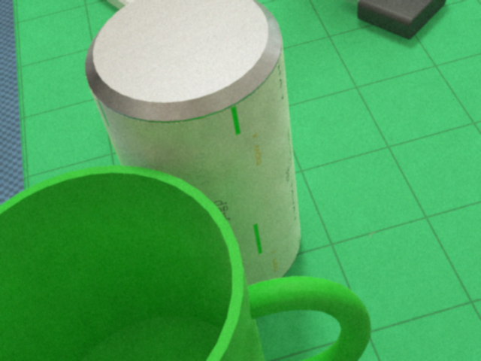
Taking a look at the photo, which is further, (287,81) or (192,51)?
(287,81)

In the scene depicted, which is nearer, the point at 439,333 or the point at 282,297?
the point at 282,297

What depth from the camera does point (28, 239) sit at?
22.5 cm

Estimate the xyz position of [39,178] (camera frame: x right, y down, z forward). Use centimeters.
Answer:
(-10.6, -0.1, 35.6)

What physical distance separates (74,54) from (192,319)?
20.3 centimetres

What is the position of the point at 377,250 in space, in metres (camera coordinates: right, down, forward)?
(0.062, 0.031, 0.304)

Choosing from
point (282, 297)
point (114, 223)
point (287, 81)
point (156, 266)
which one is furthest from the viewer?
point (287, 81)

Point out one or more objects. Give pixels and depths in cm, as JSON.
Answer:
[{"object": "can", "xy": [206, 113], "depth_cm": 20.4}]

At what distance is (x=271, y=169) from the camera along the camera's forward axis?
0.241 meters

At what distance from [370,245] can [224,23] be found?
0.132m

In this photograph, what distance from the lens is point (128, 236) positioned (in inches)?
9.58

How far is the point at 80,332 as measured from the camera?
274 mm

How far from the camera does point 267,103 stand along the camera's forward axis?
8.59 inches

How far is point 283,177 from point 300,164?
88 mm

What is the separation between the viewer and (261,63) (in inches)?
8.30

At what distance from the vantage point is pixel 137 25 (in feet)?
0.750

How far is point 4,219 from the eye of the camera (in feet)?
0.698

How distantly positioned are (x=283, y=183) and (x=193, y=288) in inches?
2.15
